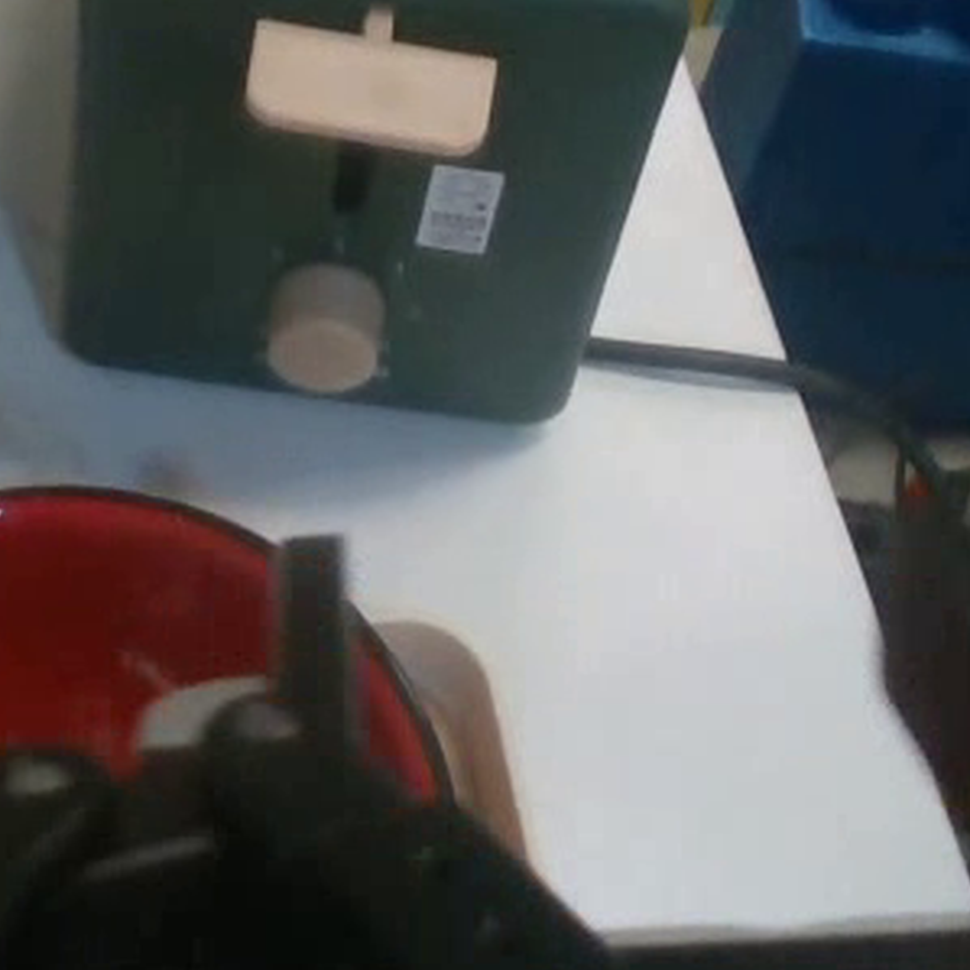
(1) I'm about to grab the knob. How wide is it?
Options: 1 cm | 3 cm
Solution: 3 cm
